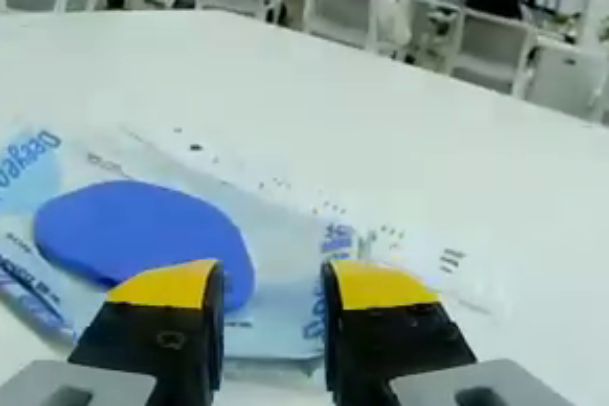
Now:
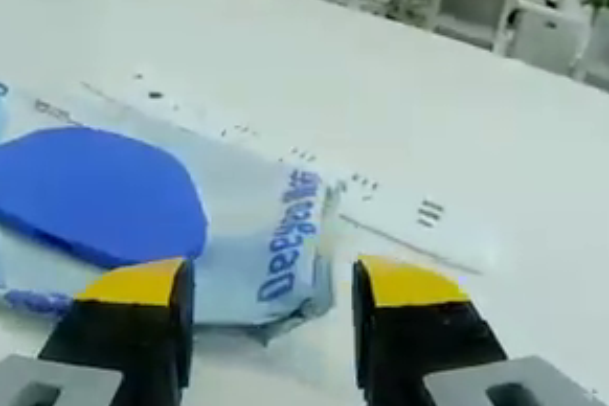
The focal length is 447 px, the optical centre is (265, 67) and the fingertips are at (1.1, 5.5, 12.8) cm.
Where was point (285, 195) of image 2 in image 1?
[323, 246]
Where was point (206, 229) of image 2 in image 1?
[253, 276]
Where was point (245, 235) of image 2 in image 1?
[289, 282]
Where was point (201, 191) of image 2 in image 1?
[248, 242]
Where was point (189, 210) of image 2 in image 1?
[238, 258]
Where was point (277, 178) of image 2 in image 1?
[314, 230]
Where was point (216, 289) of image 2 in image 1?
[265, 328]
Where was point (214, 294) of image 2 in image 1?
[264, 331]
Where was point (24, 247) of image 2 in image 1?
[89, 291]
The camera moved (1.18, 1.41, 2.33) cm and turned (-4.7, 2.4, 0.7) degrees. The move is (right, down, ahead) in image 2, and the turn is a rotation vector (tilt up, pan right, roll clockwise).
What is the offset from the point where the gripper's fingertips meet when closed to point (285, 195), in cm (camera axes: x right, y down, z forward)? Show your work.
Match in image 1: (323, 246)
Lens distortion: too large to triangulate
Depth by eye ≈ 18.9 cm
Right of the camera ≈ 0.9 cm
Down from the camera ≈ 5.6 cm
Offset = (right, down, depth) - fingertips = (0.9, 5.6, 18.9) - (1.1, 5.5, 12.8) = (-0.2, 0.1, 6.1) cm
Between the fingers? no
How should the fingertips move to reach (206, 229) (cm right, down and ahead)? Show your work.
Match in image 1: (253, 276)
Lens distortion: too large to triangulate
Depth by eye ≈ 17.0 cm
Right of the camera ≈ -2.4 cm
Down from the camera ≈ 6.5 cm
Offset = (right, down, depth) - fingertips = (-2.4, 6.5, 17.0) - (1.1, 5.5, 12.8) = (-3.5, 1.0, 4.2) cm
Between the fingers? no
